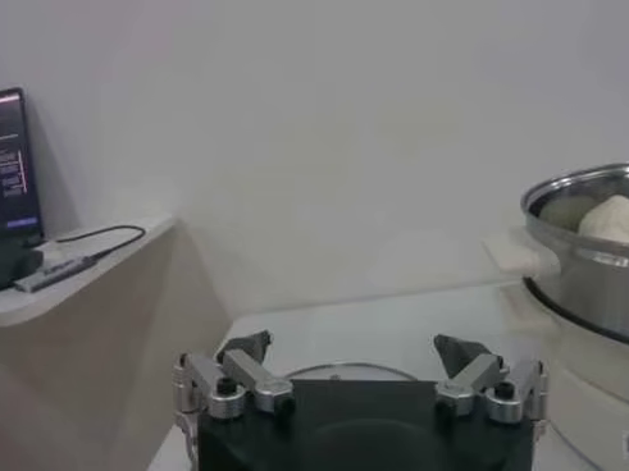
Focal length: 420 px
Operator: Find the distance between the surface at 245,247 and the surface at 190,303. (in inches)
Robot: 6.3 inches
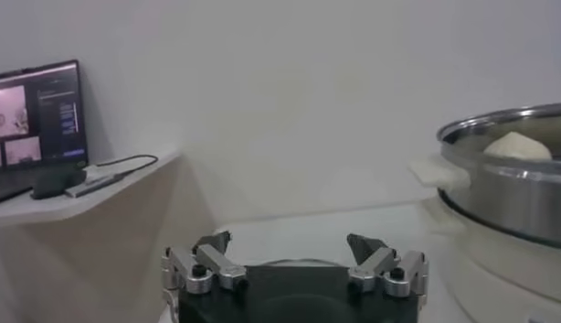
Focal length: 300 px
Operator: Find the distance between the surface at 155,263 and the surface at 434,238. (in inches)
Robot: 27.7 inches
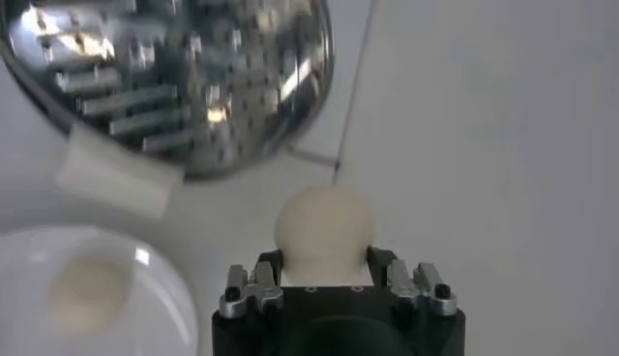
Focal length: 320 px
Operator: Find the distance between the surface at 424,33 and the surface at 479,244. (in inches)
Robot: 19.6 inches
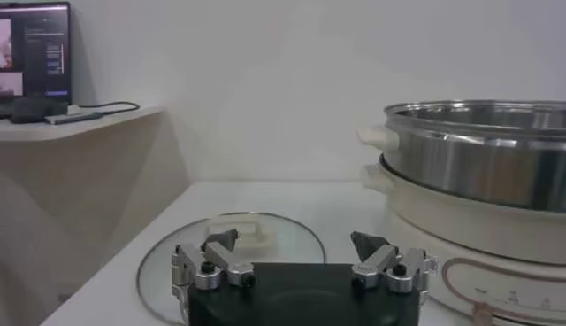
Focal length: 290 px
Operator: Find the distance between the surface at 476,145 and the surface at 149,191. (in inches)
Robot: 31.4 inches
